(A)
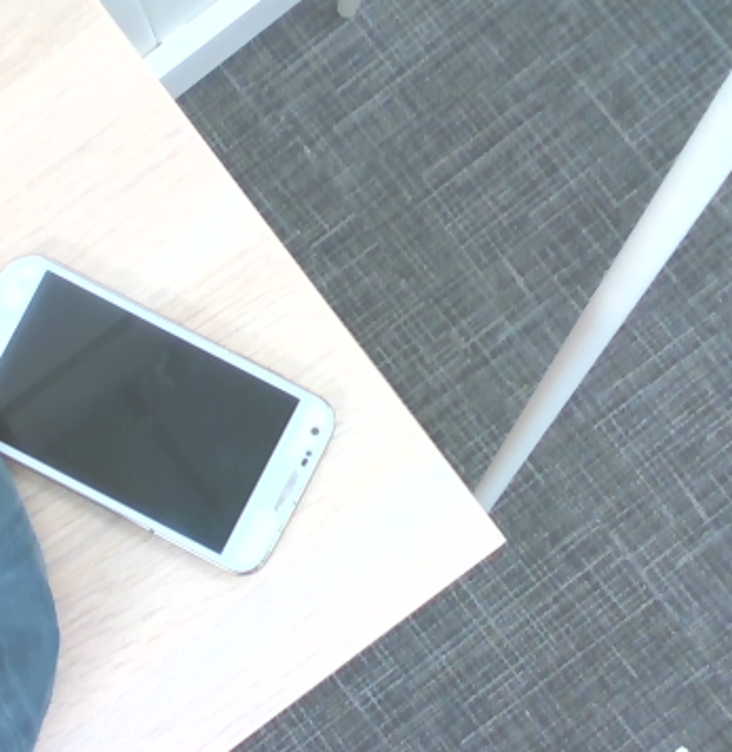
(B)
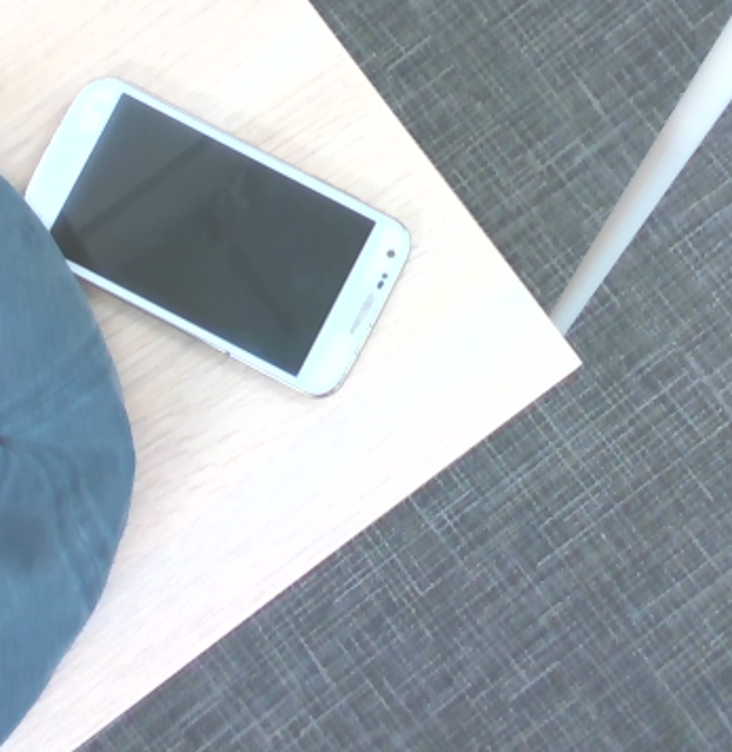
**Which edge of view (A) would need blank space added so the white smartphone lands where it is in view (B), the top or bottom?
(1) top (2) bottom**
(2)

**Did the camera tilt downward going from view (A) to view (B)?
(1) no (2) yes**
(2)

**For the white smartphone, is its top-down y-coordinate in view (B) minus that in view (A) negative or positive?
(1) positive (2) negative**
(2)

